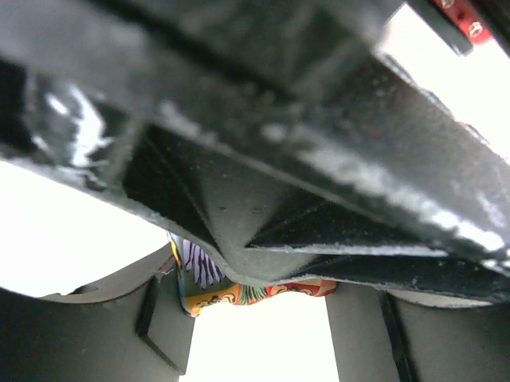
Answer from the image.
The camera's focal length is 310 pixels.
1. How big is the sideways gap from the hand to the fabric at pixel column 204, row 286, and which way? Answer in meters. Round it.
0.02 m left.
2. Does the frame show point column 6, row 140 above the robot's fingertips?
Yes.
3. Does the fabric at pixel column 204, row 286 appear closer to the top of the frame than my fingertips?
No.
